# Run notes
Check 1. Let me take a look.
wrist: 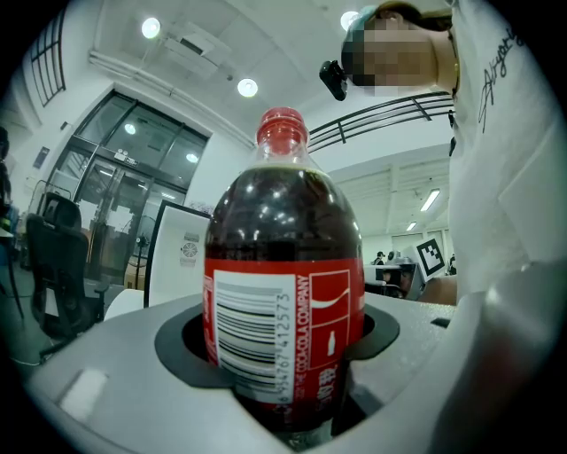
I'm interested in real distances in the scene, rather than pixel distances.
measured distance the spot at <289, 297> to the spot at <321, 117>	3.16 meters
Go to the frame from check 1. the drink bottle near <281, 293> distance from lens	0.05 meters
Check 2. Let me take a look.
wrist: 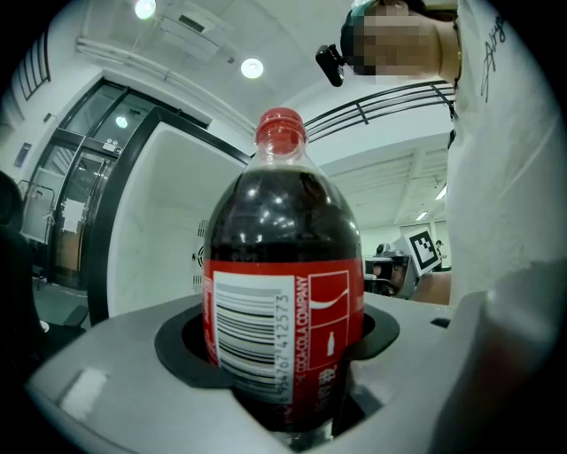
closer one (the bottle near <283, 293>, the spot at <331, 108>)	The bottle near <283, 293>
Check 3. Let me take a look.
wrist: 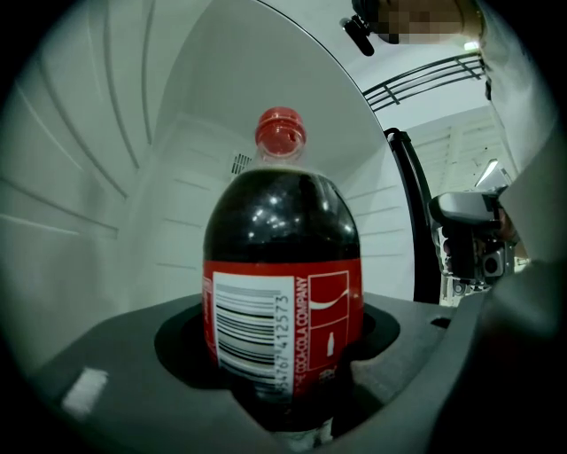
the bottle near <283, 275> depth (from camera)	0.05 meters
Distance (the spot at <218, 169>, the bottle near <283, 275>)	0.22 meters
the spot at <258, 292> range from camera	0.05 meters
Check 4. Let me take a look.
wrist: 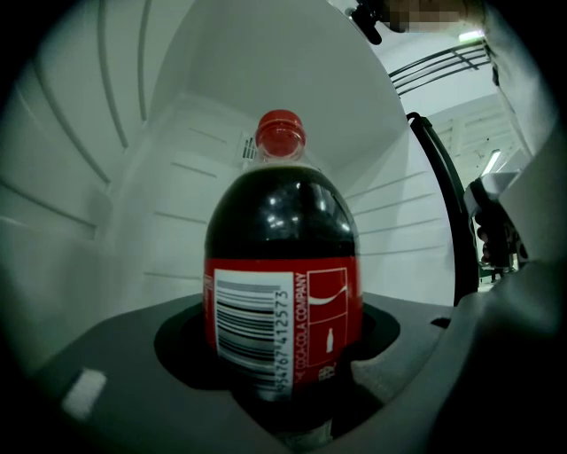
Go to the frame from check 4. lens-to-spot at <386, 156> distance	0.21 meters
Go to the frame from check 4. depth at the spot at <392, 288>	0.17 meters
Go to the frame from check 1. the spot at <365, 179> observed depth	2.30 meters
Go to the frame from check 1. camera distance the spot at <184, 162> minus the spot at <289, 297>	2.61 meters
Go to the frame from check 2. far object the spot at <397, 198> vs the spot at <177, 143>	The spot at <397, 198>
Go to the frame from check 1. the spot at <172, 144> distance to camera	2.41 meters
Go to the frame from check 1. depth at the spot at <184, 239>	0.66 meters
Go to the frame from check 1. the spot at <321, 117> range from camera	2.19 meters
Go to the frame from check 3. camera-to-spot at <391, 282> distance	0.18 meters
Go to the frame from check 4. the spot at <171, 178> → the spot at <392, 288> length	0.35 meters
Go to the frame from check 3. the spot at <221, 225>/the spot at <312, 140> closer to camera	The spot at <221, 225>
